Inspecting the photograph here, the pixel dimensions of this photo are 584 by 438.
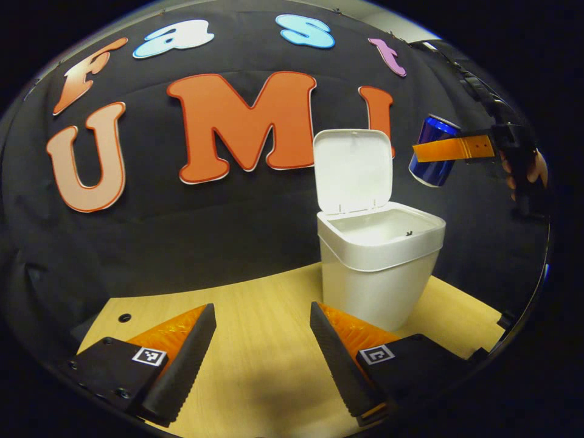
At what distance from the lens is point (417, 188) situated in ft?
2.141

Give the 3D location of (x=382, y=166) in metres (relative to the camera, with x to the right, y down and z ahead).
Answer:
(0.205, -0.130, 0.385)

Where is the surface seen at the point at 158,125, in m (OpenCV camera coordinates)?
(-0.277, -0.236, 0.301)

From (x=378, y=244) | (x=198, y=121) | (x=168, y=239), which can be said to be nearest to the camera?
(x=378, y=244)

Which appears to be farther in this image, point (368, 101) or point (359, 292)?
point (368, 101)

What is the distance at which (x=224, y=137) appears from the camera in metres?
0.377

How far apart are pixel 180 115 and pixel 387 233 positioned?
1.836 feet

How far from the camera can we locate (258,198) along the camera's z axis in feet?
1.553

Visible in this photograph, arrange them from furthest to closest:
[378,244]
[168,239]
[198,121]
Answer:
[168,239] > [198,121] > [378,244]

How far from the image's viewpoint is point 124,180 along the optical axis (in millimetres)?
311

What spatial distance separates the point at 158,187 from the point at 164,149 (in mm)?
98

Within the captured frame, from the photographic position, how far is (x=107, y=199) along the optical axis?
303mm

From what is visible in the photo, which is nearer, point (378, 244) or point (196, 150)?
point (378, 244)

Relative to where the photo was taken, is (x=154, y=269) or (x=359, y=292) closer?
(x=359, y=292)

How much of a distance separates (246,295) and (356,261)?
0.407 meters

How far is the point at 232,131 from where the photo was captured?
1.237 feet

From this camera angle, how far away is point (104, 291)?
14.75 inches

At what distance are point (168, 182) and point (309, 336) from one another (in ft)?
1.699

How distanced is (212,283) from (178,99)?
0.581m

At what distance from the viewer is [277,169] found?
456 millimetres

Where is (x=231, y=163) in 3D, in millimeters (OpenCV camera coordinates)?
(-134, -144, 411)

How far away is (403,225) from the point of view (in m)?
0.377

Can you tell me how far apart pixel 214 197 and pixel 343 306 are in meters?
0.382
